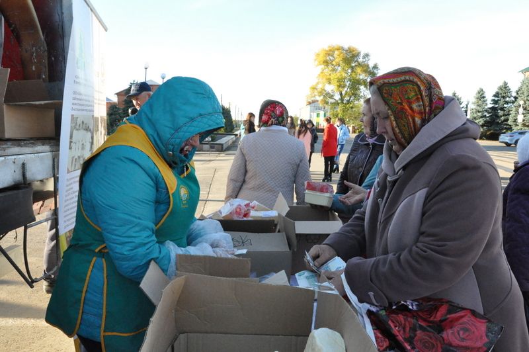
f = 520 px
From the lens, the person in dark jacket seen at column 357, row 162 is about 8.2 feet away.
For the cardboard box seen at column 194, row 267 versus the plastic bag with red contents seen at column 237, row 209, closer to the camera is the cardboard box.
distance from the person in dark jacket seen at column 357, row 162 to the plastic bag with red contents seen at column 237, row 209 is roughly 2.5 feet
